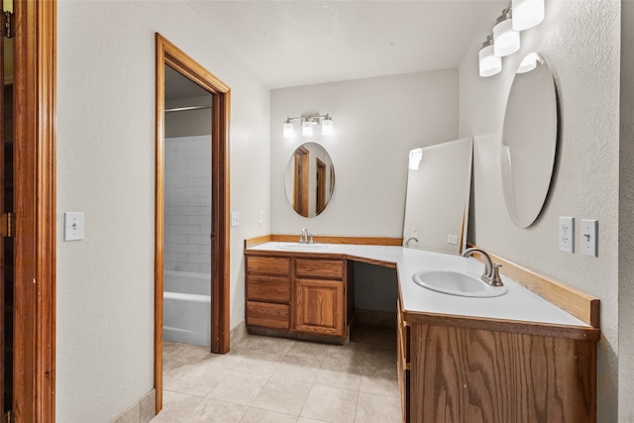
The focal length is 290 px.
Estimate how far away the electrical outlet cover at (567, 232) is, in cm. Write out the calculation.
Edge pixels: (566, 216), (566, 252)
Physical size ~ 13.1 cm
Size in the image = 252 - 216 = 36 px
Depth = focal length * physical size / size in the image = 290 * 13.1 / 36 = 105.5 cm
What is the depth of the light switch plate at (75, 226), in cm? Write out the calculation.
Edge pixels: (73, 211), (73, 241)
Physical size ~ 12.1 cm
Size in the image = 241 - 211 = 30 px
Depth = focal length * physical size / size in the image = 290 * 12.1 / 30 = 117.0 cm
